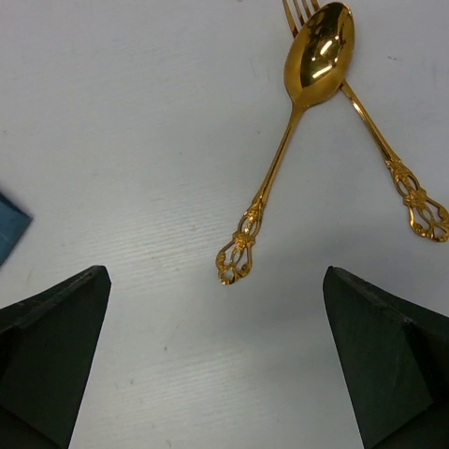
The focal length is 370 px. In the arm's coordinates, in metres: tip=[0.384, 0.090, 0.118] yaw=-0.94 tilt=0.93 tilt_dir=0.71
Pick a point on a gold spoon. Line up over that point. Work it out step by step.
Gold spoon: pixel (320, 55)
Spot straight below the gripper: (234, 263)
Gap right in the picture ≈ 0.060 m
Gap up in the picture ≈ 0.137 m
Picture right, in the arm's axes = (cos(yaw), sin(yaw)) = (cos(-0.94), sin(-0.94)) = (0.590, -0.808)
Picture up, in the arm's axes = (-sin(yaw), cos(yaw)) = (0.808, 0.590)
Move = gap right * picture right + gap up * picture up = 0.060 * (0.590, -0.808) + 0.137 * (0.808, 0.590) = (0.146, 0.032) m
New position = tip + move = (0.384, 0.090) + (0.146, 0.032) = (0.530, 0.122) m
Length of the move = sqrt(0.146^2 + 0.032^2) = 0.149 m
Lined up before the move (within 0.02 m)? 0.149 >= 0.02, so no
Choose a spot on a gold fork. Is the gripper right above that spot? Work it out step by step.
Gold fork: pixel (429, 226)
Spot straight below the gripper: (234, 263)
Gap right in the picture ≈ 0.134 m
Gap up in the picture ≈ 0.024 m
Picture right, in the arm's axes = (cos(yaw), sin(yaw)) = (cos(-0.94), sin(-0.94)) = (0.590, -0.808)
Picture up, in the arm's axes = (-sin(yaw), cos(yaw)) = (0.808, 0.590)
Move = gap right * picture right + gap up * picture up = 0.134 * (0.590, -0.808) + 0.024 * (0.808, 0.590) = (0.098, -0.094) m
New position = tip + move = (0.384, 0.090) + (0.098, -0.094) = (0.482, -0.004) m
Length of the move = sqrt(0.098^2 + (-0.094)^2) = 0.136 m
Lined up (within 0.02 m)? 0.136 >= 0.02, so no
